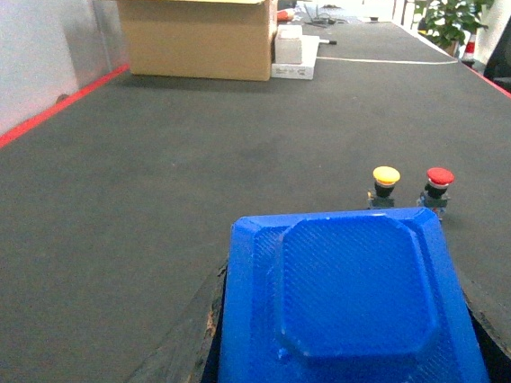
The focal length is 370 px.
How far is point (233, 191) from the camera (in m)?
0.623
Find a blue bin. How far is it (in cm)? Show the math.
Position in the image: (346, 301)
Opposite edges: (224, 294), (462, 294)
Apparent size = 462 − 224 = 238 px
Real size ≈ 4.7 cm
Distance = focal length × real size / apparent size = 370 × 4.7 / 238 = 7.3 cm
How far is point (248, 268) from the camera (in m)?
0.073
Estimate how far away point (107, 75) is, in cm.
116.4
